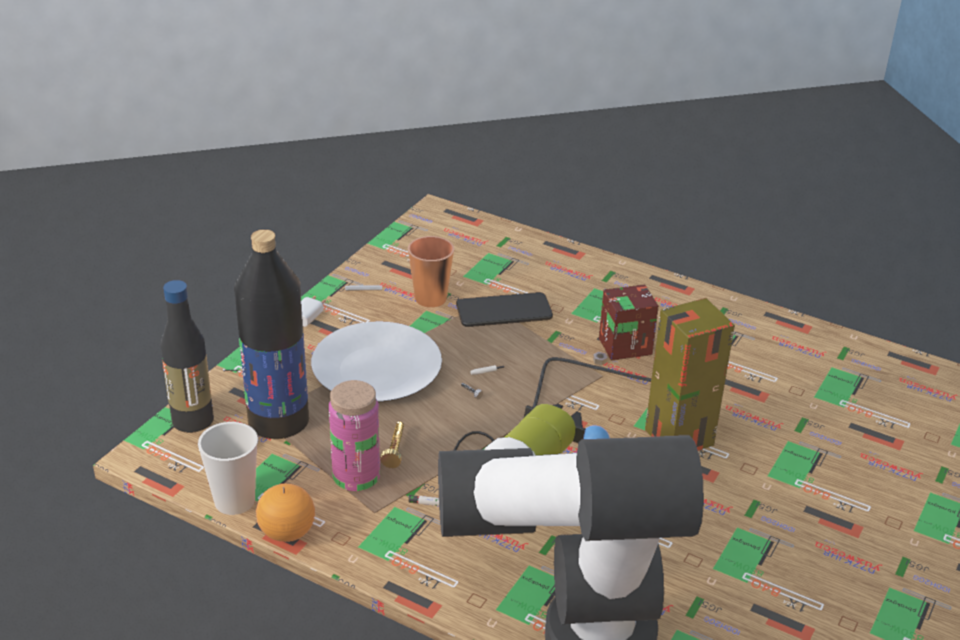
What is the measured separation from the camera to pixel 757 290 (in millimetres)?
3828

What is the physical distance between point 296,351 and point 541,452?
0.38m

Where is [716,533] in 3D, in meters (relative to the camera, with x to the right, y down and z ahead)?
(0.311, 0.281, 1.712)

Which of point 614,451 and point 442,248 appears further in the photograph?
point 442,248

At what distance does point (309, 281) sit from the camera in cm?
380.7

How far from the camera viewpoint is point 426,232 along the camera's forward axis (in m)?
2.30

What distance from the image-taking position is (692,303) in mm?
1766

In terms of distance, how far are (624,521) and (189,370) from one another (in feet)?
2.49

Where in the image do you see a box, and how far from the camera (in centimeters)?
[689, 372], 174.2 centimeters

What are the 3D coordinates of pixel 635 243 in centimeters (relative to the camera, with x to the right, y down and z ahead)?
(48.1, -23.6, 402.2)

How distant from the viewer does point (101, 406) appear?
130.79 inches

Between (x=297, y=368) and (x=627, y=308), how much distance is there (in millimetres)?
510

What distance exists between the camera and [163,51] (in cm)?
420.1

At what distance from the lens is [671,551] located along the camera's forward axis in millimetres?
1683

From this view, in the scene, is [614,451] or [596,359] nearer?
[614,451]

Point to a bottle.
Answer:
[271, 342]

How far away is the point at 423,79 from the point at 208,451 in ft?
9.79

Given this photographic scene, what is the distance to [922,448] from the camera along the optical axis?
1.86m

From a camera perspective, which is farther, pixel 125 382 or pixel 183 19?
pixel 183 19
